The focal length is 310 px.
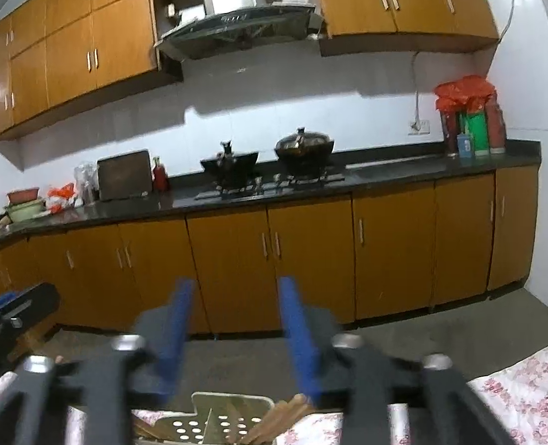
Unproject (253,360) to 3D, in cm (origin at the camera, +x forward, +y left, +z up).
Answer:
(139.3, 8.4, -67.7)

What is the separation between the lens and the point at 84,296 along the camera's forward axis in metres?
1.563

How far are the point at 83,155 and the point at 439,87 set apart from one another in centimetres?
254.8

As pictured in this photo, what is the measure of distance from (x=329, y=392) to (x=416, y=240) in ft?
4.795

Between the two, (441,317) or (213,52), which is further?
(213,52)

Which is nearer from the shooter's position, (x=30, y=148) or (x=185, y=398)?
(x=185, y=398)

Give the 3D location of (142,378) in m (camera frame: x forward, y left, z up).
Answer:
(0.069, 0.034, -0.042)

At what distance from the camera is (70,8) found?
128.4 centimetres

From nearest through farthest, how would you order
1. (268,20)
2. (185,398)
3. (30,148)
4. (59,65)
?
(185,398)
(268,20)
(59,65)
(30,148)

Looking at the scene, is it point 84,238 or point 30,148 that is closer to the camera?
point 84,238

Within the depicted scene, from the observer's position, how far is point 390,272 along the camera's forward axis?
1417mm

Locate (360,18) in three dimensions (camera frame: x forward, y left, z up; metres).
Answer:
(1.292, -0.483, 1.038)

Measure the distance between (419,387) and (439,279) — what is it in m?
1.601

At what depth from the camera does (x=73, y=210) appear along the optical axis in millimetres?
1776

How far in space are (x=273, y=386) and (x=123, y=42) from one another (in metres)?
1.935

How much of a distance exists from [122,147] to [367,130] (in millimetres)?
1636

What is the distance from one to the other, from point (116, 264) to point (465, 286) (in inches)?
74.83

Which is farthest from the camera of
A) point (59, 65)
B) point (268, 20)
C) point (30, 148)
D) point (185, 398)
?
point (30, 148)

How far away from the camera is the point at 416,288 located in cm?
143.5

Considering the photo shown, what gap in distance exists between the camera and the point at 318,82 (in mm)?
1739

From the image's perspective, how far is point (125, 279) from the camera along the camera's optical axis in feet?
4.928

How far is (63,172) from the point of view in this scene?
1.959 metres

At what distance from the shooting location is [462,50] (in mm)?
1541
